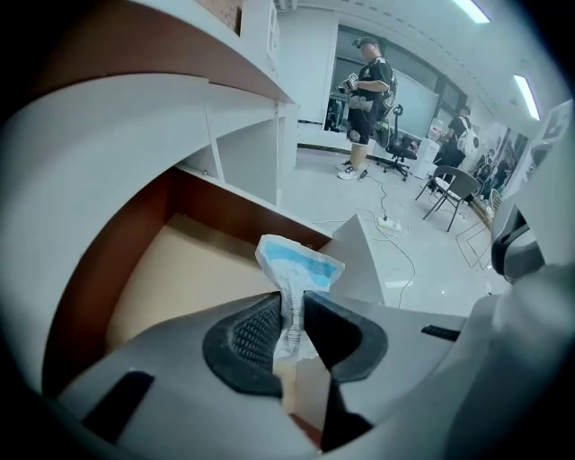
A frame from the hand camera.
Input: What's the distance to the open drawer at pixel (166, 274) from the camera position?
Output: ~15.5cm
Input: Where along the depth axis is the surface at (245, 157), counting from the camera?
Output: ~64.0cm
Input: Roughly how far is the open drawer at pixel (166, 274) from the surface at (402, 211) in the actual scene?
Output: ~176.4cm
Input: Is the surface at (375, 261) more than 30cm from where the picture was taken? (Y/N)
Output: N
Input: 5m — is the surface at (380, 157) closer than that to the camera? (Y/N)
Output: Y
